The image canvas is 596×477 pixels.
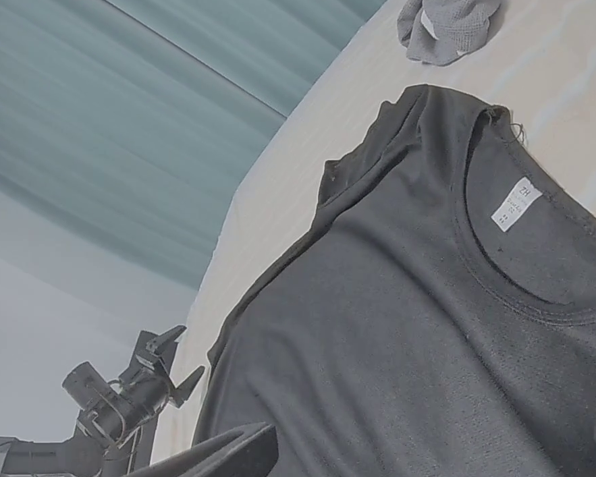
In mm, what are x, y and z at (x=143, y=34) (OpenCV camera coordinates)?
(-797, -948, 1584)

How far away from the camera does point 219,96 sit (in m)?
1.768

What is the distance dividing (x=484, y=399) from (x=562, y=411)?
41 mm

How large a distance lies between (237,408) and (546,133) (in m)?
0.440

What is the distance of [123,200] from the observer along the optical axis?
2.325 metres

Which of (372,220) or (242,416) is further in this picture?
(242,416)

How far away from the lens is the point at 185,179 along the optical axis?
216.7 cm

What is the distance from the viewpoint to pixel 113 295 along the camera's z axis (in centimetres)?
247.4

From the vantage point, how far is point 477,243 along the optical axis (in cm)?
18.5

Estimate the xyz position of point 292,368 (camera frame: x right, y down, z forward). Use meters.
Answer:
(-0.009, 0.124, 0.333)

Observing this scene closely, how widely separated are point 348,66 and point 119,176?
1.795 m

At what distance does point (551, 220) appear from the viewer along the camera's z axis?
0.144 metres

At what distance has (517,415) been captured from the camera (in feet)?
0.385

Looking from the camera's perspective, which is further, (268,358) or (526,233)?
(268,358)

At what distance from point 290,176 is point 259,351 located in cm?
43.2

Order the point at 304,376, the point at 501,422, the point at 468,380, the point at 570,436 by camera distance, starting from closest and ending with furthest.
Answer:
the point at 570,436
the point at 501,422
the point at 468,380
the point at 304,376

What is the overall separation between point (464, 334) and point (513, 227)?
67 millimetres

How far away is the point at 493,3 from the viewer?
0.292m

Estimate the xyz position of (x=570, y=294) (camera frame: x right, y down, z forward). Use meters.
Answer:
(0.115, 0.025, 0.118)

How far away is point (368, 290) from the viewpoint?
0.273m

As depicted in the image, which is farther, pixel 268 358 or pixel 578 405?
pixel 268 358

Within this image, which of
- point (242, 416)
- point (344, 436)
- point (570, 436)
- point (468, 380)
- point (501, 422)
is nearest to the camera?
point (570, 436)

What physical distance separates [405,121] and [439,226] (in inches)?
6.27
